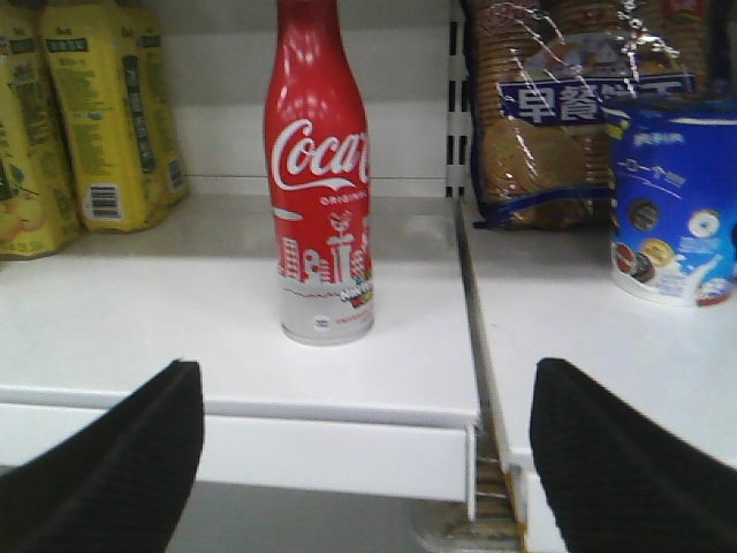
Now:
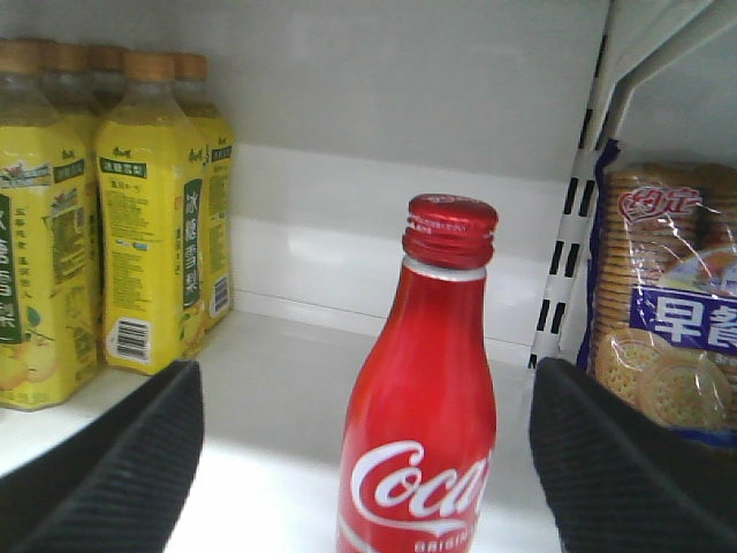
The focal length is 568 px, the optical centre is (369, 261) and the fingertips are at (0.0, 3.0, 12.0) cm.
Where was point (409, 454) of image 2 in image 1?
[302, 128]
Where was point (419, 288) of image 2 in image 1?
[287, 11]
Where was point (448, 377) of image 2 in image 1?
[319, 71]
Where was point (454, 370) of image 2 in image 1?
[323, 66]
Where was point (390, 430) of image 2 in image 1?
[288, 116]
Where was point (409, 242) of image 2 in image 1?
out of view
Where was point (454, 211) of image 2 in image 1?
out of view
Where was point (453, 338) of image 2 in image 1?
[318, 42]
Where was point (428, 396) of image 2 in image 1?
[308, 86]
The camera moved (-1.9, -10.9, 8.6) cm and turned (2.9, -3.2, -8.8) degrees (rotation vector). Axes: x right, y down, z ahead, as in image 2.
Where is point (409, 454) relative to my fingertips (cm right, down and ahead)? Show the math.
Same point in image 1: (302, 128)
Lens distortion: small
Corrected for the turn = (302, 128) rotated by (-2.9, 3.2, 8.8) degrees = (353, 152)
Disparity in y = 152 − 454 = -302 px
Pixels from centre = 152 − 261 = -109 px
Depth = (focal length × move down − pixels from centre × move ahead) ÷ disparity = (568 × (-10.9) − (-109) × 8.6) ÷ (-302) = (-6191.2 − (-937.4)) ÷ (-302) = -5253.8 ÷ (-302) = 17.4 cm
Right of the camera = (x − centre x) × depth ÷ focal length = (409 − 369) × 17.4 ÷ 568 = 1.2 cm
Down from the camera = (y − centre y) × depth ÷ focal length = (454 − 261) × 17.4 ÷ 568 = 5.9 cm
From the fingertips = (right, down, depth) − fingertips = (1.2, 5.9, 17.4) − (0.0, 3.0, 12.0) = (1.2, 2.9, 5.4) cm
Would the fingertips close on that exact spot? no
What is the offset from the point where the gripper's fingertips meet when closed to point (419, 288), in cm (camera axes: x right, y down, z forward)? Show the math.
Same point in image 1: (287, 11)
Lens distortion: small
Corrected for the turn = (287, 11) rotated by (-2.9, 3.2, 8.8) degrees = (356, 39)
Disparity in y = 39 − 288 = -249 px
Pixels from centre = 39 − 261 = -222 px
Depth = (focal length × move down − pixels from centre × move ahead) ÷ disparity = (568 × (-10.9) − (-222) × 8.6) ÷ (-249) = (-6191.2 − (-1909.2)) ÷ (-249) = -4282 ÷ (-249) = 17.2 cm
Right of the camera = (x − centre x) × depth ÷ focal length = (419 − 369) × 17.2 ÷ 568 = 1.5 cm
Down from the camera = (y − centre y) × depth ÷ focal length = (288 − 261) × 17.2 ÷ 568 = 0.8 cm
From the fingertips = (right, down, depth) − fingertips = (1.5, 0.8, 17.2) − (0.0, 3.0, 12.0) = (1.5, -2.2, 5.2) cm
Would the fingertips close on that exact spot? no
